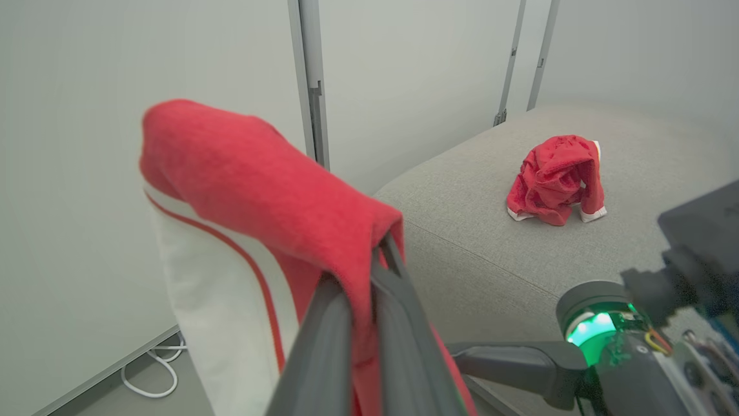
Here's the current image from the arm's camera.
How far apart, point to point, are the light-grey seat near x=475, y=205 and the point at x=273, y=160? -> ~483 mm
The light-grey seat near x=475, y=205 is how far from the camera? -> ~524 mm
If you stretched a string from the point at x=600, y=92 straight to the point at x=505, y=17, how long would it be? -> ~470 mm
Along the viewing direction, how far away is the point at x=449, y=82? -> ~1113 mm
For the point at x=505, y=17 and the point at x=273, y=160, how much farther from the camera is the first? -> ~1120 mm
